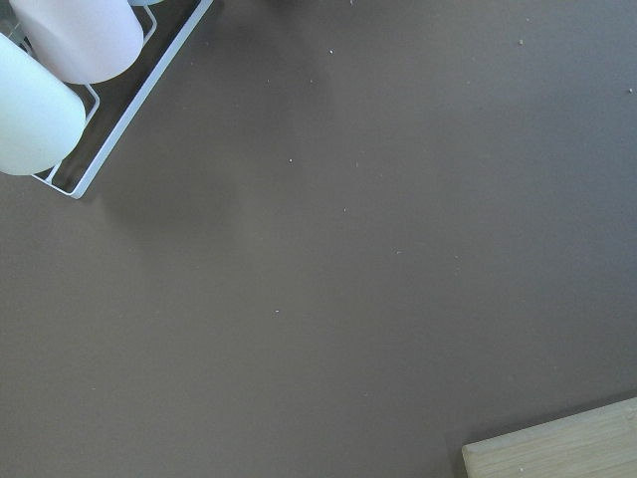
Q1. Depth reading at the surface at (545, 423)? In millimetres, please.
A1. 386 millimetres.

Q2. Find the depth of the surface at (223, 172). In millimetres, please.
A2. About 413 millimetres from the camera.

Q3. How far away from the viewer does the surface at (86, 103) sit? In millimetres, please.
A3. Depth: 410 millimetres.

